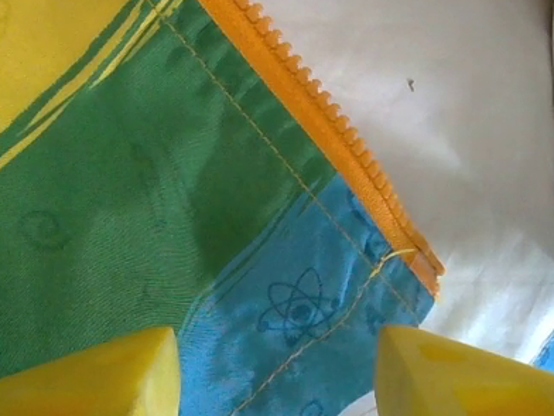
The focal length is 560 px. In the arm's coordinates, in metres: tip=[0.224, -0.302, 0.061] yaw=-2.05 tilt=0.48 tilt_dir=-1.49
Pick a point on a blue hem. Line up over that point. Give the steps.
Blue hem: pixel (303, 304)
Where the gripper would land: (222, 287)
Offset right in the image ≈ 0.017 m
Offset up in the image ≈ -0.007 m
Image right, in the arm's axes = (cos(yaw), sin(yaw)) = (cos(-2.05), sin(-2.05)) = (-0.461, -0.887)
Image up, in the arm's axes = (-sin(yaw), cos(yaw)) = (0.887, -0.461)
Move = offset right × image right + offset up × image up = 0.017 × (-0.461, -0.887) + (-0.007) × (0.887, -0.461) = (-0.014, -0.012) m
Goal = tip + move = (0.224, -0.302) + (-0.014, -0.012) = (0.210, -0.314) m
Distance to move = √((-0.014)² + (-0.012)²) = 0.018 m
Lined up before moving (within 0.02 m)? 0.018 < 0.02, so yes
